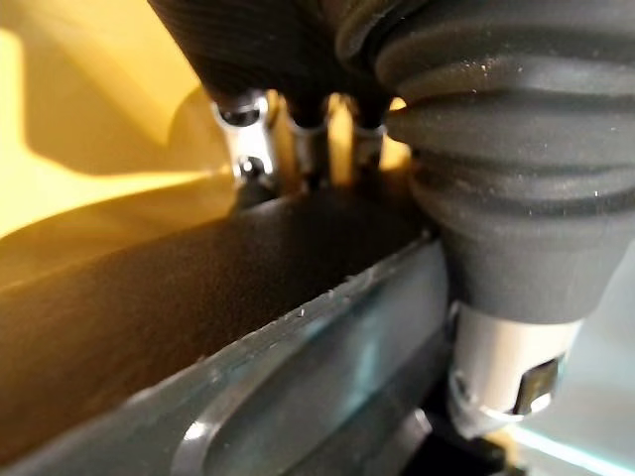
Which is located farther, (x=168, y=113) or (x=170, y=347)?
(x=168, y=113)

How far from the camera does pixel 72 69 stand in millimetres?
131

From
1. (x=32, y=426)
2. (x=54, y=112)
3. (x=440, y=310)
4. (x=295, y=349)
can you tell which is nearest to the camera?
(x=32, y=426)

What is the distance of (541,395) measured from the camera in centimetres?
10.7

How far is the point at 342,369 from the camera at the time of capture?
72mm

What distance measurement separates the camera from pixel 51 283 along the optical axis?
7.0 centimetres

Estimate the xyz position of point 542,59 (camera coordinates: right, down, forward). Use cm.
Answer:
(3.4, -3.0, 4.8)

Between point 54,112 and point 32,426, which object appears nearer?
point 32,426

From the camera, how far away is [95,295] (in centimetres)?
6.4

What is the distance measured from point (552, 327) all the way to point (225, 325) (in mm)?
92

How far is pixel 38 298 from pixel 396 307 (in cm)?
8.1

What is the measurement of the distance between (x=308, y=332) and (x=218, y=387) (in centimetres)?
2.0

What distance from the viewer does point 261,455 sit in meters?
0.07

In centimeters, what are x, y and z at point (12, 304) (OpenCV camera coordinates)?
(-6.7, 1.2, 6.3)

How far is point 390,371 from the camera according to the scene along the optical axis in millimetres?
88

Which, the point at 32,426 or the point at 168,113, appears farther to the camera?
the point at 168,113

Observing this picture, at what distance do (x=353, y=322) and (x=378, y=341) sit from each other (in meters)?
0.01

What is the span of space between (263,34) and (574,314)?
0.11 metres

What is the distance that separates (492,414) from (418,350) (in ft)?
0.15

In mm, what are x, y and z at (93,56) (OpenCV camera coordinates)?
(-105, -86, 135)

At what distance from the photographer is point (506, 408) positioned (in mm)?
109

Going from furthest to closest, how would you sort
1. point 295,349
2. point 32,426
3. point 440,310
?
point 440,310 > point 295,349 > point 32,426

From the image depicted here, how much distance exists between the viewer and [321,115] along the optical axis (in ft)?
0.37
